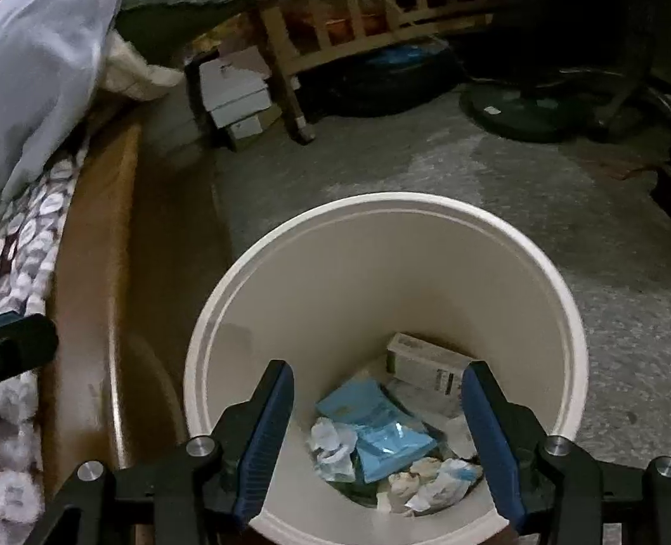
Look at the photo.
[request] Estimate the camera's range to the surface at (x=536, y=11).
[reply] 676 millimeters.
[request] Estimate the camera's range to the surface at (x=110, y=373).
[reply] 176 millimeters.
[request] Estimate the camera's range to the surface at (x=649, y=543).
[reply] 42 millimeters.
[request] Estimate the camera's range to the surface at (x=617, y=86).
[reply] 783 millimeters.
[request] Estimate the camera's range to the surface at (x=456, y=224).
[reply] 293 millimeters.
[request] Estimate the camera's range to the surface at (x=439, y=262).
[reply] 336 millimeters.
